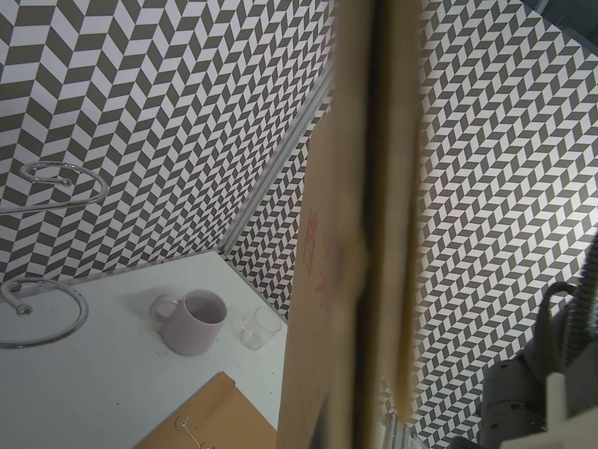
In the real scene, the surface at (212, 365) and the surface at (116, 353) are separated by 16.9 cm, point to point.
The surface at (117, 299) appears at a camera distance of 58.2 cm.
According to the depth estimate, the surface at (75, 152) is 43.9 cm from the camera.
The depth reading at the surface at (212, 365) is 57.8 cm.
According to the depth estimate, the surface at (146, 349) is 53.5 cm from the camera.
